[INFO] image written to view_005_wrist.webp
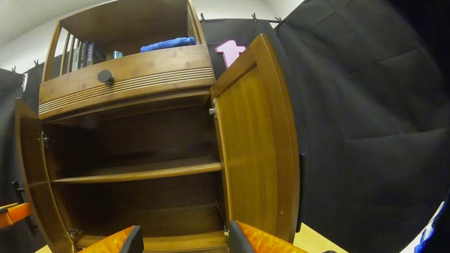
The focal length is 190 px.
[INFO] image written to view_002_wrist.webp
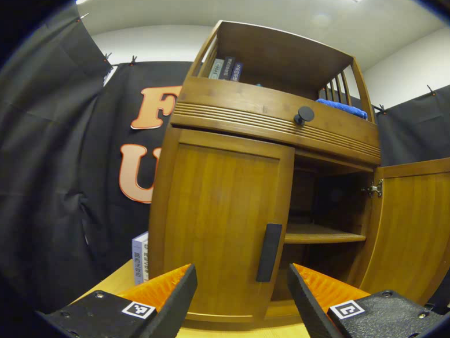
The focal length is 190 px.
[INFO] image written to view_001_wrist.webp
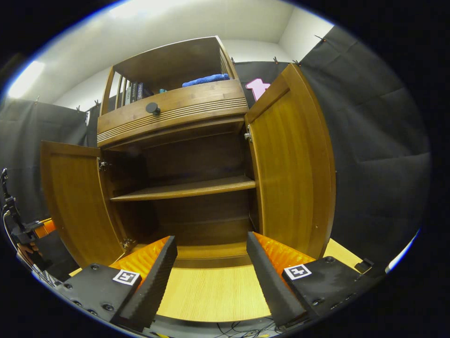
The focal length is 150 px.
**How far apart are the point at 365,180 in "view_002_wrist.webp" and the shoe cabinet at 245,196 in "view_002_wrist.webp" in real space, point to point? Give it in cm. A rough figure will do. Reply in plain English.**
Roughly 38 centimeters.

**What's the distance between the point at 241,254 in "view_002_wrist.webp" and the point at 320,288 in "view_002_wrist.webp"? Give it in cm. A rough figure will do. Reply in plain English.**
They're about 31 centimeters apart.

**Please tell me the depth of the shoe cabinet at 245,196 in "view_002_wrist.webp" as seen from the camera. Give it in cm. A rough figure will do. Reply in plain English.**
Roughly 39 centimeters from the viewpoint.

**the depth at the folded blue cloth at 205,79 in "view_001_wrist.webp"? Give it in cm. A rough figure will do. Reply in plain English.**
I'd say 46 centimeters.

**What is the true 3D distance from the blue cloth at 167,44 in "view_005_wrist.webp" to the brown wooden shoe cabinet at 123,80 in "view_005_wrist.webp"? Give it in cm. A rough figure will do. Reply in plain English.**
Looks like 20 centimeters.

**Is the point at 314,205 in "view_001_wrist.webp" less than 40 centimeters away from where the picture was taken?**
Yes

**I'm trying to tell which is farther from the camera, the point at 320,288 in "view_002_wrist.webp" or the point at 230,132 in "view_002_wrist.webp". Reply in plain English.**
The point at 230,132 in "view_002_wrist.webp" is further away.

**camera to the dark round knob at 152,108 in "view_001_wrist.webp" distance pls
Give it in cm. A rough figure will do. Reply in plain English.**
Somewhere near 39 centimeters.

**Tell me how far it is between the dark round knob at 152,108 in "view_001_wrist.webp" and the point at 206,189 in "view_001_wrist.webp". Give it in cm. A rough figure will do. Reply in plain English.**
33 centimeters

